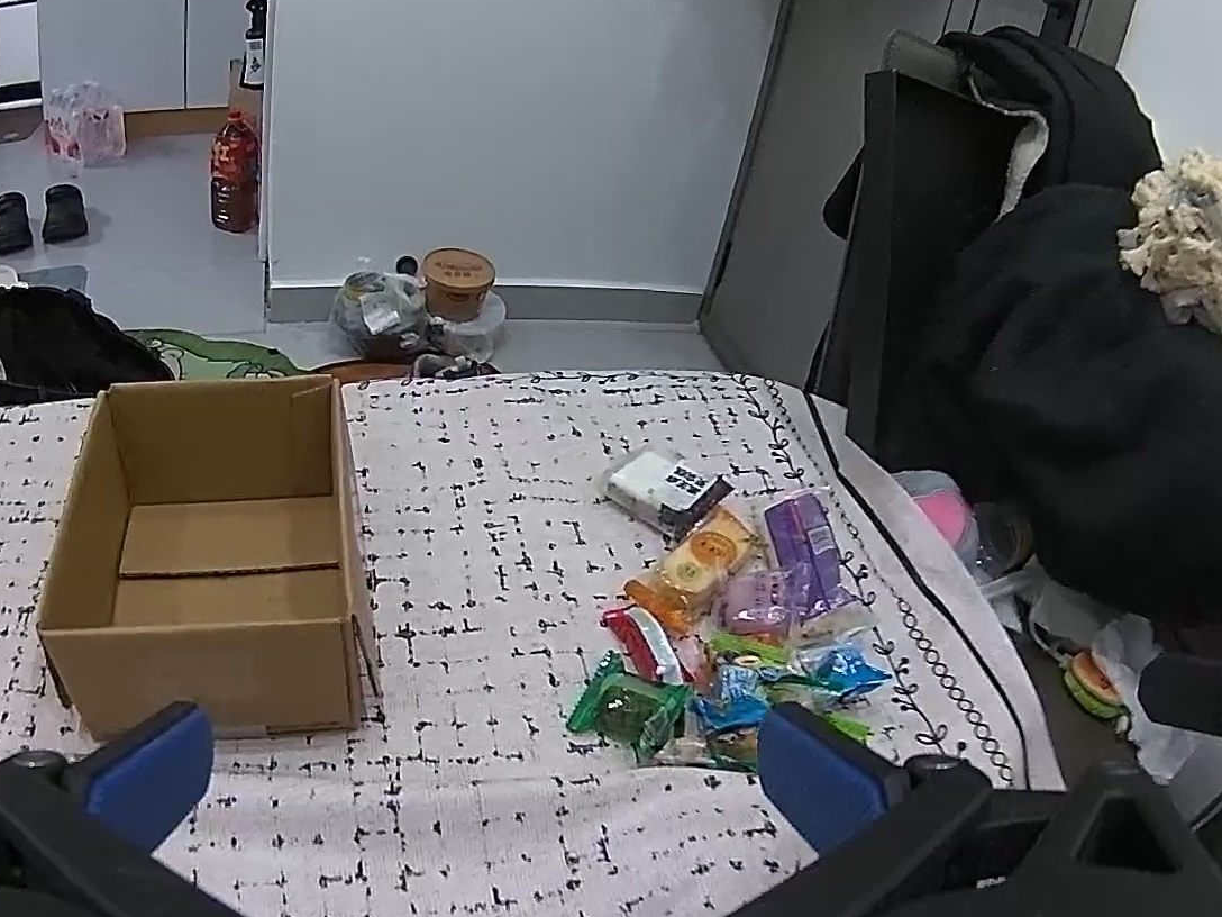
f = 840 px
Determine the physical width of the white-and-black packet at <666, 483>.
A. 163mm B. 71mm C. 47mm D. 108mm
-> B
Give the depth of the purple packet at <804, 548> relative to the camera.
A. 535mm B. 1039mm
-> A
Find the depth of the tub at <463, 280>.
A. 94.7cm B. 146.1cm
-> B
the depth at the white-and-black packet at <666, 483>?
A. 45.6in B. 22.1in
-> B
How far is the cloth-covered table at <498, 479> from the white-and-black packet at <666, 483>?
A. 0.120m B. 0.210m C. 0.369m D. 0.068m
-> A
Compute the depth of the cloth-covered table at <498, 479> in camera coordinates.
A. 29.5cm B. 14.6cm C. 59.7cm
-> C
